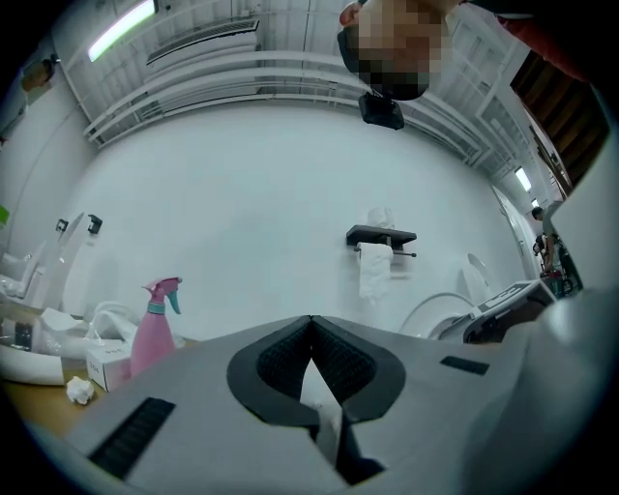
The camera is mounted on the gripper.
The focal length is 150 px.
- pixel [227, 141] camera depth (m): 0.791
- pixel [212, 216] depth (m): 0.561
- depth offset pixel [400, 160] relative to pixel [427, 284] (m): 0.387
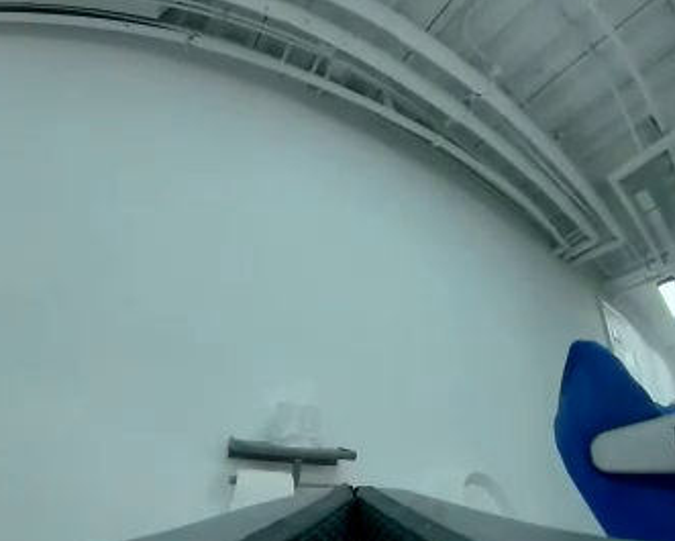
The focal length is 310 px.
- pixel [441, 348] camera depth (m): 1.119
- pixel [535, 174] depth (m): 1.772
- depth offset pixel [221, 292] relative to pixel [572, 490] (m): -0.305
